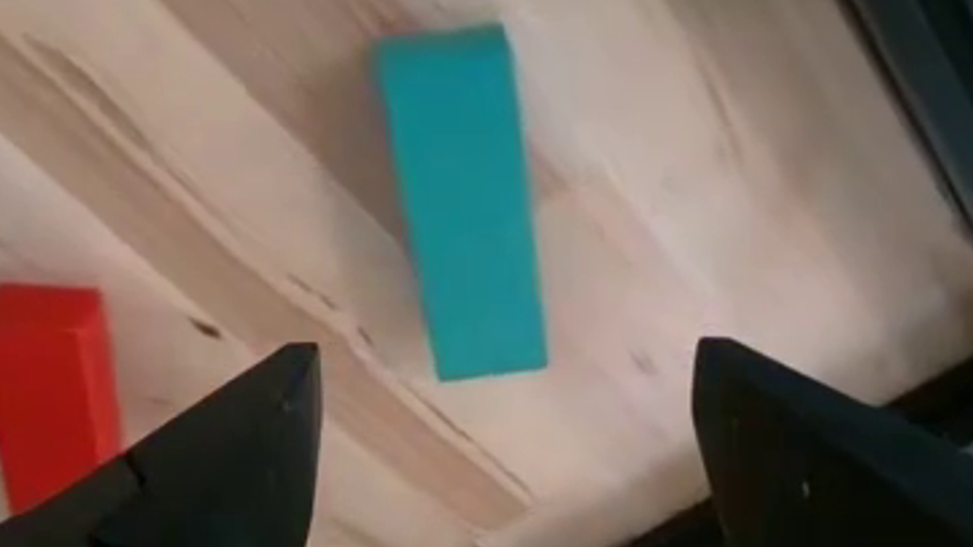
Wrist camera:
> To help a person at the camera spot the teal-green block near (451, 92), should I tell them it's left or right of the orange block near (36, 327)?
right
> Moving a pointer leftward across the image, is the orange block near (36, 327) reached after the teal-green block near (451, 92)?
yes
